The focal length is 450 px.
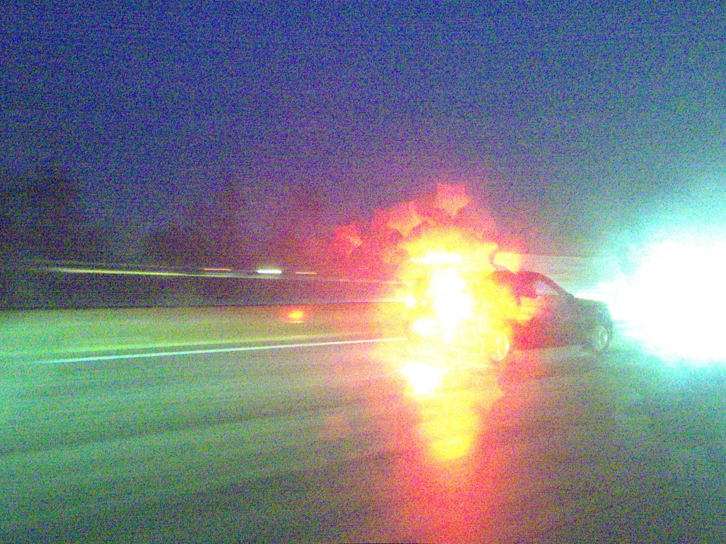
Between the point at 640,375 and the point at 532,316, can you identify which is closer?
the point at 640,375

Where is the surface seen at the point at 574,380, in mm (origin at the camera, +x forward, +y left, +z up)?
(6380, -3104, -1523)

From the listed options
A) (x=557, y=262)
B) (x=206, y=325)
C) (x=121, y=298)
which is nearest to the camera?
(x=206, y=325)

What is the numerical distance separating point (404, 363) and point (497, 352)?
7.45 ft

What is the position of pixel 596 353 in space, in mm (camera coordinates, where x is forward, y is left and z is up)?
(8408, -4525, -1524)

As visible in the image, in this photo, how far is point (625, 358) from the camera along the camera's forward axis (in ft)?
25.4

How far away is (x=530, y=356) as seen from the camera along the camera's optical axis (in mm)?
8114

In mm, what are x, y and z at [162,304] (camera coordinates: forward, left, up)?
(9964, 4335, -675)

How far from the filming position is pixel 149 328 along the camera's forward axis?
981cm

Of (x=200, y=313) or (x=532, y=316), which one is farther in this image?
(x=200, y=313)

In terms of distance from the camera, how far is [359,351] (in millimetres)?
6520

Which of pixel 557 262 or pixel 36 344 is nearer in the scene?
pixel 36 344

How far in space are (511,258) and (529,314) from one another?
24.0m

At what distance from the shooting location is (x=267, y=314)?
36.0 ft

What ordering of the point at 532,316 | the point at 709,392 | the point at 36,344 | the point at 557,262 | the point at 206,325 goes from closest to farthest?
1. the point at 709,392
2. the point at 532,316
3. the point at 36,344
4. the point at 206,325
5. the point at 557,262

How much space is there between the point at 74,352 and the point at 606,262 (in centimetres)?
3794

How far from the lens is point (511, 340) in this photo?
7.94 meters

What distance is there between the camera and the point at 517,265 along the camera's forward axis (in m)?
31.2

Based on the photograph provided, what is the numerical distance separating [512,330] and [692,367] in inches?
115

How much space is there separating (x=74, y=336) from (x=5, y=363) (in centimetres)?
117

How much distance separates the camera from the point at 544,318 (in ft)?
26.9

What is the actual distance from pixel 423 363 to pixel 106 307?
6.64 metres

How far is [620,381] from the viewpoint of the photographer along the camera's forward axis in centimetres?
617
